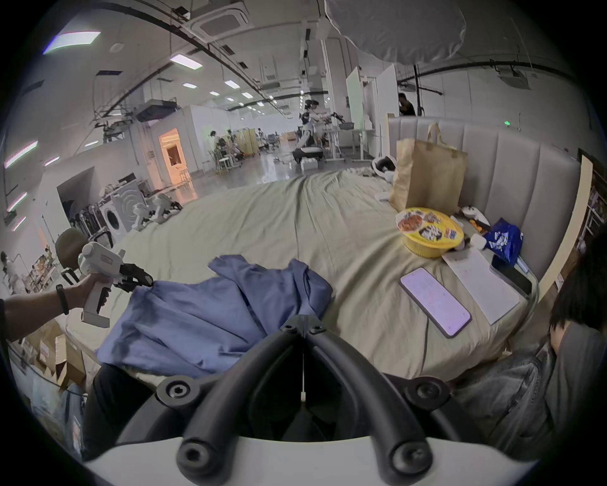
Query: Compared with the spot at pixel (x=339, y=349), is the spot at pixel (x=200, y=362) farther from the camera? Reply YES or NO.
Result: YES
Query: Could you tell me how far apart the spot at pixel (x=358, y=155) and the spot at pixel (x=286, y=114) really are in m?
Result: Approx. 3.86 metres
Query: What's the depth of the spot at pixel (x=358, y=155) in this frame in m?
Result: Approx. 4.07 metres
Query: Nearer to camera: the spot at pixel (x=323, y=151), or the spot at pixel (x=369, y=115)?
Result: The spot at pixel (x=369, y=115)
Query: I'm wondering how far the spot at pixel (x=453, y=191) is from the spot at pixel (x=323, y=151). Answer in m.
Result: Approx. 3.87 metres
Query: Along the viewing direction, how far away is the spot at pixel (x=286, y=114) in m?
Result: Approx. 5.80 metres
Query: Give me the depth of the spot at pixel (x=453, y=191). Answer in m.
Result: Approx. 0.43 metres
